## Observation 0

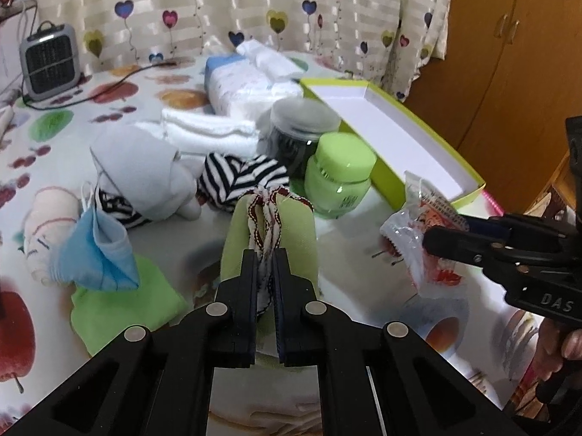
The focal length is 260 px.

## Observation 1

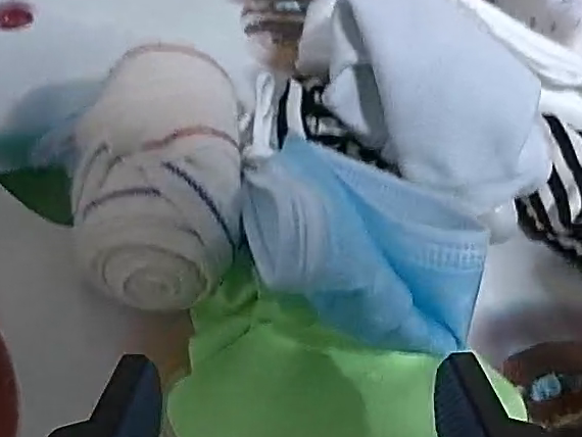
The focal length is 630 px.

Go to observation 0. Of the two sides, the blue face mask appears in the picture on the left.
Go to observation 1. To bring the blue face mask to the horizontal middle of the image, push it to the left.
